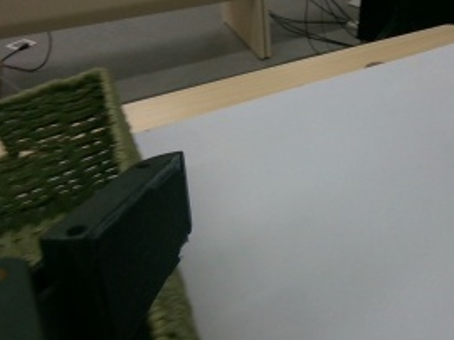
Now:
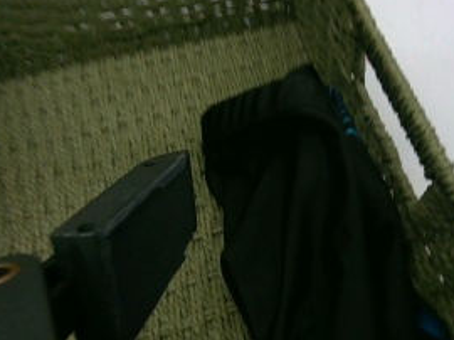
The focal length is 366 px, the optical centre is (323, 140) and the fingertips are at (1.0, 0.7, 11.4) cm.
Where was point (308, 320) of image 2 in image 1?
out of view
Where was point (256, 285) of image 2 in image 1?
out of view
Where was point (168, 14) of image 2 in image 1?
[4, 202]
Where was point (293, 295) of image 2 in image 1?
out of view
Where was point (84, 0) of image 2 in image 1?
out of view
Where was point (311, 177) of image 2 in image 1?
out of view
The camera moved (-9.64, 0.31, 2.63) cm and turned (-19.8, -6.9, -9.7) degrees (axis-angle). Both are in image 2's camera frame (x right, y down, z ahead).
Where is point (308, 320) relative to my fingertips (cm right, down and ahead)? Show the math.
Same point in image 1: out of view, so can't triangulate
Estimated depth ≈ 16.9 cm
Right of the camera = (x - centre x) × depth / focal length = (308 - 323) × 16.9 / 366 = -0.7 cm
Down from the camera = (y - centre y) × depth / focal length = (320 - 140) × 16.9 / 366 = 8.3 cm
From the fingertips = (right, down, depth) - fingertips = (-0.7, 8.3, 16.9) - (1.0, 0.7, 11.4) = (-1.7, 7.6, 5.5) cm
Is that point where the fingertips would close? no
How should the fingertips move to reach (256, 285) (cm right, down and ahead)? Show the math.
Same point in image 1: out of view, so can't triangulate
Estimated depth ≈ 17.9 cm
Right of the camera = (x - centre x) × depth / focal length = (256 - 323) × 17.9 / 366 = -3.3 cm
Down from the camera = (y - centre y) × depth / focal length = (285 - 140) × 17.9 / 366 = 7.1 cm
From the fingertips = (right, down, depth) - fingertips = (-3.3, 7.1, 17.9) - (1.0, 0.7, 11.4) = (-4.3, 6.4, 6.5) cm
Is that point where the fingertips would close? no
